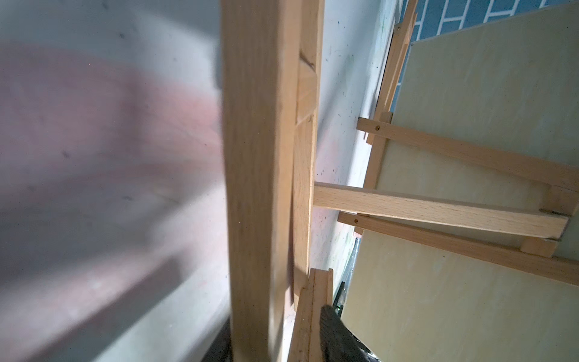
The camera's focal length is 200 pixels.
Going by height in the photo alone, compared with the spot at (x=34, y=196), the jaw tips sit lower.
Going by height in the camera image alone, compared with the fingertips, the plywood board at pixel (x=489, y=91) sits higher.
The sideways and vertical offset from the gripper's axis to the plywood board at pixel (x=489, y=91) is 0.218 m to the right and 0.082 m up.
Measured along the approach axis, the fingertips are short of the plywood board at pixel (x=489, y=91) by 0.174 m.
